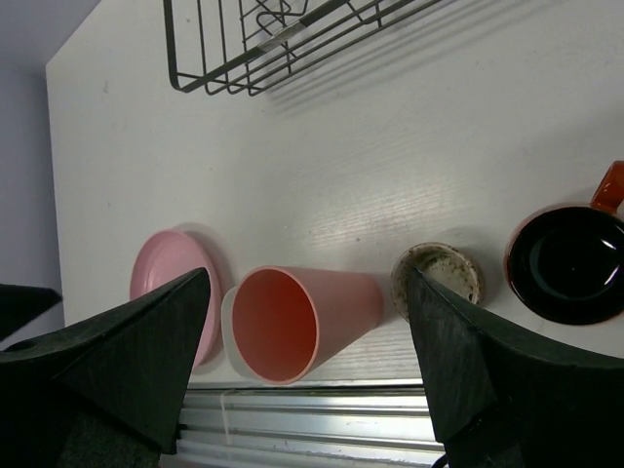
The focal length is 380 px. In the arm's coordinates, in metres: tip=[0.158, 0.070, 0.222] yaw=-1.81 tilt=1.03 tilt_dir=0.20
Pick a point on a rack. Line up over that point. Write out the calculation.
Rack: at (276, 39)
Going straight down, the gripper lands at: (454, 258)
Gap right in the picture ≈ -0.119 m
Gap up in the picture ≈ 0.180 m
Picture right, in the arm's axes = (cos(yaw), sin(yaw)) = (cos(-1.81), sin(-1.81)) = (-0.237, -0.972)
Picture up, in the arm's axes = (-sin(yaw), cos(yaw)) = (0.972, -0.237)
Move = gap right × picture right + gap up × picture up = -0.119 × (-0.237, -0.972) + 0.180 × (0.972, -0.237) = (0.203, 0.073) m
Target = tip + move = (0.158, 0.070) + (0.203, 0.073) = (0.361, 0.143) m
Length of the move = √(0.203² + 0.073²) = 0.216 m
Lined up already (within 0.02 m)? 0.216 ≥ 0.02, so no
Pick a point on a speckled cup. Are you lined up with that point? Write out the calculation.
Speckled cup: at (447, 265)
Going straight down, the gripper lands at: (454, 258)
Gap right in the picture ≈ -0.013 m
Gap up in the picture ≈ -0.007 m
Picture right, in the arm's axes = (cos(yaw), sin(yaw)) = (cos(-1.81), sin(-1.81)) = (-0.237, -0.972)
Picture up, in the arm's axes = (-sin(yaw), cos(yaw)) = (0.972, -0.237)
Move = gap right × picture right + gap up × picture up = -0.013 × (-0.237, -0.972) + (-0.007) × (0.972, -0.237) = (-0.004, 0.014) m
Target = tip + move = (0.158, 0.070) + (-0.004, 0.014) = (0.154, 0.084) m
Length of the move = √((-0.004)² + 0.014²) = 0.015 m
Lined up (within 0.02 m)? 0.015 < 0.02, so yes
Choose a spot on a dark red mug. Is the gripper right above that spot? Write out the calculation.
Dark red mug: at (564, 257)
Going straight down, the gripper lands at: (454, 258)
Gap right in the picture ≈ 0.074 m
Gap up in the picture ≈ 0.002 m
Picture right, in the arm's axes = (cos(yaw), sin(yaw)) = (cos(-1.81), sin(-1.81)) = (-0.237, -0.972)
Picture up, in the arm's axes = (-sin(yaw), cos(yaw)) = (0.972, -0.237)
Move = gap right × picture right + gap up × picture up = 0.074 × (-0.237, -0.972) + 0.002 × (0.972, -0.237) = (-0.016, -0.072) m
Target = tip + move = (0.158, 0.070) + (-0.016, -0.072) = (0.142, -0.002) m
Length of the move = √((-0.016)² + (-0.072)²) = 0.074 m
Lined up (within 0.02 m)? 0.074 ≥ 0.02, so no
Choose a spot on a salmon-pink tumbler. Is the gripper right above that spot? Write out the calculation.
Salmon-pink tumbler: at (295, 316)
Going straight down, the gripper lands at: (454, 258)
Gap right in the picture ≈ -0.129 m
Gap up in the picture ≈ -0.054 m
Picture right, in the arm's axes = (cos(yaw), sin(yaw)) = (cos(-1.81), sin(-1.81)) = (-0.237, -0.972)
Picture up, in the arm's axes = (-sin(yaw), cos(yaw)) = (0.972, -0.237)
Move = gap right × picture right + gap up × picture up = -0.129 × (-0.237, -0.972) + (-0.054) × (0.972, -0.237) = (-0.022, 0.138) m
Target = tip + move = (0.158, 0.070) + (-0.022, 0.138) = (0.136, 0.208) m
Length of the move = √((-0.022)² + 0.138²) = 0.140 m
Lined up (within 0.02 m)? 0.140 ≥ 0.02, so no
